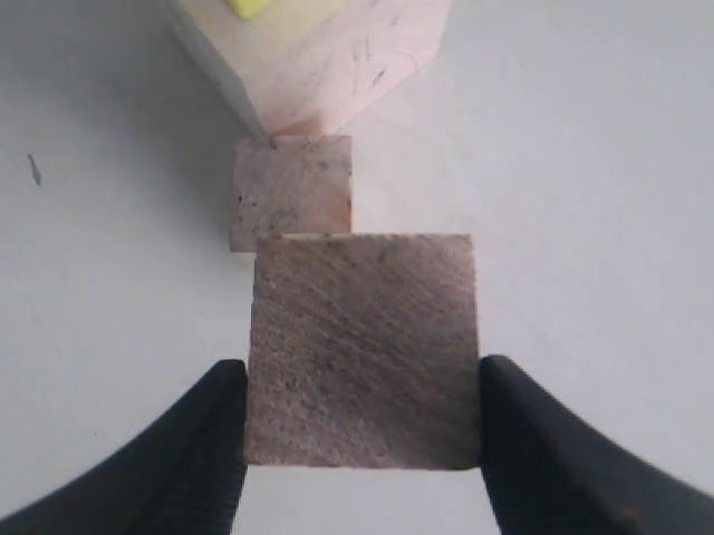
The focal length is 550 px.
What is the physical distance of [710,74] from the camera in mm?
222

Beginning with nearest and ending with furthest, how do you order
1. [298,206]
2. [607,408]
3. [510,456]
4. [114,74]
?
[510,456], [298,206], [607,408], [114,74]

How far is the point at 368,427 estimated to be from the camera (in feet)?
0.329

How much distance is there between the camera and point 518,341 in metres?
0.207

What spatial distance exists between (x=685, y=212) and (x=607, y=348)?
0.202 feet

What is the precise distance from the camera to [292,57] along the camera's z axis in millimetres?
146

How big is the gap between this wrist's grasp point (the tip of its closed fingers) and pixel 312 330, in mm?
23

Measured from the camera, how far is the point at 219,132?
0.221 meters

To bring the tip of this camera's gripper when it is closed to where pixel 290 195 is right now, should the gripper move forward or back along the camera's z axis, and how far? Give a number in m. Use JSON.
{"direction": "forward", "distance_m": 0.053}

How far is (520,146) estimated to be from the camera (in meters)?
0.218

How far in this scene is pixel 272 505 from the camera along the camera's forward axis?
0.066 m

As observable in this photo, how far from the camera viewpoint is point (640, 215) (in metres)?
0.214

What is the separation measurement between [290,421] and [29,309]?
0.154 m

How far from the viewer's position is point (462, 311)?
109 mm

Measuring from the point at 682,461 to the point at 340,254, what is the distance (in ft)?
0.552

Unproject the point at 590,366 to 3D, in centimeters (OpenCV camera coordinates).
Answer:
(8.7, 4.5, 20.6)

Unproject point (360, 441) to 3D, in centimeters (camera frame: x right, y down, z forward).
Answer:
(0.1, 3.6, 10.1)

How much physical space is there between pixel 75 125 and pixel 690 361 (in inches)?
9.98

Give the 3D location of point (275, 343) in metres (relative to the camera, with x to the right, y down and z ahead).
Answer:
(-0.016, 0.019, 0.109)

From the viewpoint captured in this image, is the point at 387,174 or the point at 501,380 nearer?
the point at 501,380

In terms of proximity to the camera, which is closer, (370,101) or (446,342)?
(446,342)

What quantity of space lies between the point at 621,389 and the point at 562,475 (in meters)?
0.149

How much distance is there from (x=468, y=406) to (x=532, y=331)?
11.2cm

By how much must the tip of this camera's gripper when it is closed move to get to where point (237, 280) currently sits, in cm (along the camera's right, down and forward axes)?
(-4.7, -2.0, 9.1)

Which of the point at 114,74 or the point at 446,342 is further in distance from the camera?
the point at 114,74

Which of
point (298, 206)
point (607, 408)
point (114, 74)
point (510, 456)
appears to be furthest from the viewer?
point (114, 74)

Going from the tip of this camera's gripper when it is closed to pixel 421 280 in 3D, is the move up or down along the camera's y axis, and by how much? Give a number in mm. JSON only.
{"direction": "up", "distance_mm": 27}
